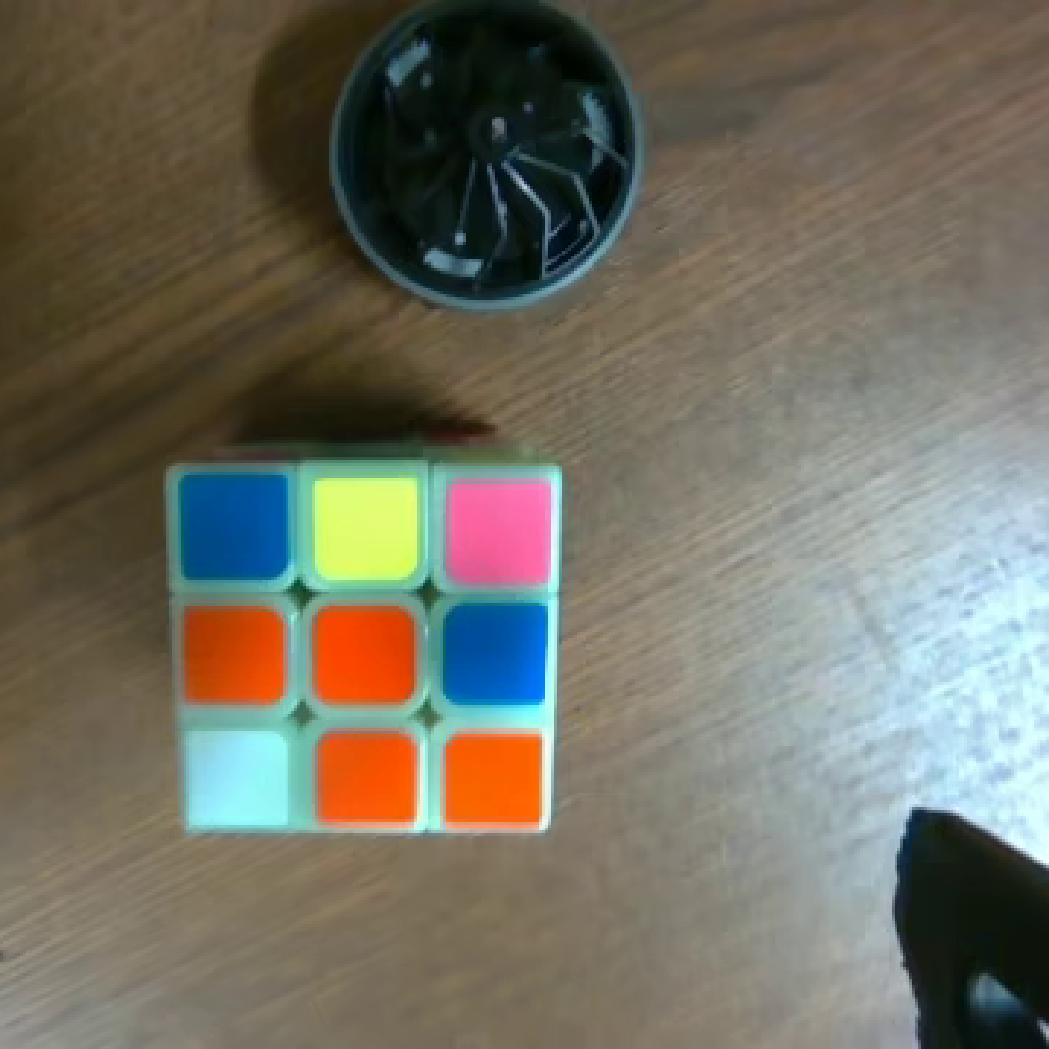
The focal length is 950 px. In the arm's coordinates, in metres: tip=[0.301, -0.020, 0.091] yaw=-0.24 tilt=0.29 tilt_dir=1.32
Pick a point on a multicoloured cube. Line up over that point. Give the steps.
Multicoloured cube: pixel (362, 566)
Going straight down, the gripper lands at: (390, 719)
Gap right in the picture ≈ -0.003 m
Gap up in the picture ≈ 0.022 m
Picture right, in the arm's axes = (cos(yaw), sin(yaw)) = (cos(-0.24), sin(-0.24)) = (0.971, -0.238)
Picture up, in the arm's axes = (-sin(yaw), cos(yaw)) = (0.238, 0.971)
Move = gap right × picture right + gap up × picture up = -0.003 × (0.971, -0.238) + 0.022 × (0.238, 0.971) = (0.002, 0.022) m
Target = tip + move = (0.301, -0.020) + (0.002, 0.022) = (0.303, 0.002) m
Length of the move = √(0.002² + 0.022²) = 0.022 m
Lined up to begin with (within 0.02 m)? 0.022 ≥ 0.02, so no
